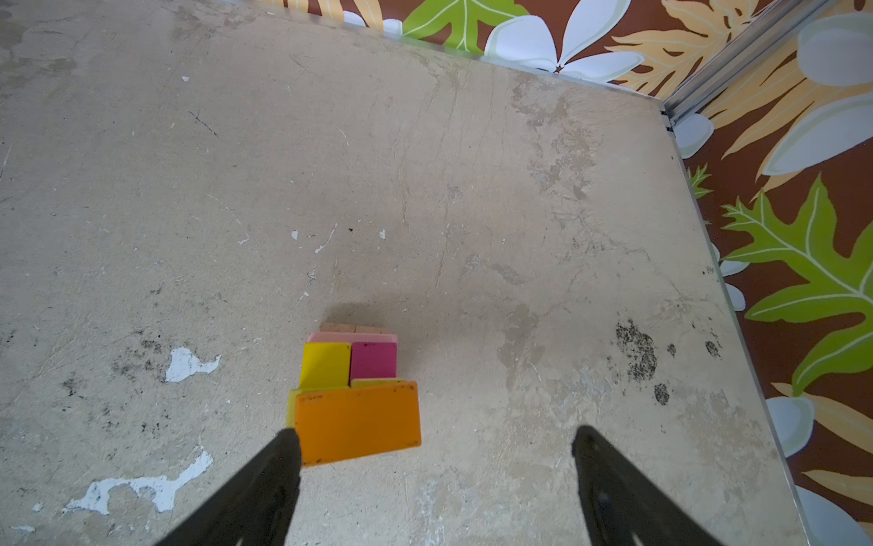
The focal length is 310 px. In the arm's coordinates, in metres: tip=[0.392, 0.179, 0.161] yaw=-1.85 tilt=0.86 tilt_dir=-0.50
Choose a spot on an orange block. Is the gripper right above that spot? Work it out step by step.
Orange block: at (350, 423)
Going straight down, the gripper lands at: (400, 428)
Gap right in the picture ≈ -0.024 m
Gap up in the picture ≈ 0.003 m
Picture right, in the arm's axes = (cos(yaw), sin(yaw)) = (cos(-1.85), sin(-1.85)) = (-0.276, -0.961)
Picture up, in the arm's axes = (-sin(yaw), cos(yaw)) = (0.961, -0.276)
Move = gap right × picture right + gap up × picture up = -0.024 × (-0.276, -0.961) + 0.003 × (0.961, -0.276) = (0.010, 0.022) m
Goal = tip + move = (0.392, 0.179) + (0.010, 0.022) = (0.402, 0.201) m
Length of the move = √(0.010² + 0.022²) = 0.024 m
Lined up (within 0.02 m)? 0.024 ≥ 0.02, so no
